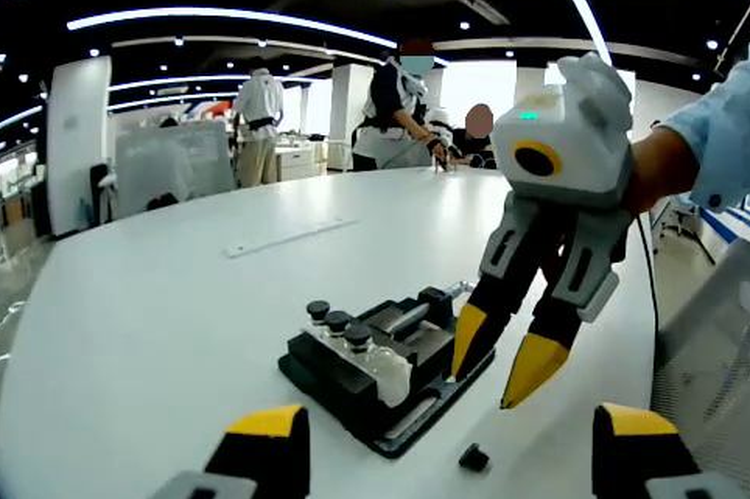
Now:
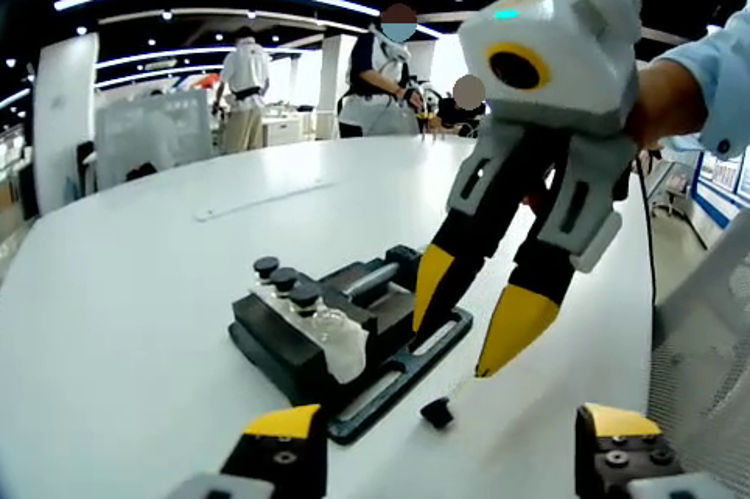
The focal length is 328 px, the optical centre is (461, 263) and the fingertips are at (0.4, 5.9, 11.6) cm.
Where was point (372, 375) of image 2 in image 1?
[413, 400]
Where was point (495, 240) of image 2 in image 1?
[519, 299]
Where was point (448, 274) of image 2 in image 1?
[482, 327]
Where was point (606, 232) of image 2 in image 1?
[605, 289]
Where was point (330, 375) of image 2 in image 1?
[381, 401]
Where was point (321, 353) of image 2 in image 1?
[374, 383]
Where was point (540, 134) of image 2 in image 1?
[553, 209]
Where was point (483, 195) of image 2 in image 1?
[509, 261]
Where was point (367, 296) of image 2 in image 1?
[404, 332]
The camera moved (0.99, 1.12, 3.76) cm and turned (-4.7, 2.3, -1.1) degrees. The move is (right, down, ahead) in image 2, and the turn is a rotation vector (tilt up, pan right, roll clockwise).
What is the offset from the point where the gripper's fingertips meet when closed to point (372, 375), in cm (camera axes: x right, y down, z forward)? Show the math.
Same point in image 1: (413, 400)
Lens distortion: too large to triangulate
Estimated depth ≈ 19.1 cm
Right of the camera ≈ -5.5 cm
Down from the camera ≈ 7.0 cm
Offset = (right, down, depth) − fingertips = (-5.5, 7.0, 19.1) − (0.4, 5.9, 11.6) = (-5.9, 1.1, 7.5) cm
Between the fingers? no
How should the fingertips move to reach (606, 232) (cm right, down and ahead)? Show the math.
Same point in image 1: (605, 289)
Lens distortion: too large to triangulate
Estimated depth ≈ 13.5 cm
Right of the camera ≈ 6.4 cm
Down from the camera ≈ -1.4 cm
Offset = (right, down, depth) − fingertips = (6.4, -1.4, 13.5) − (0.4, 5.9, 11.6) = (6.0, -7.3, 1.9) cm
Between the fingers? no
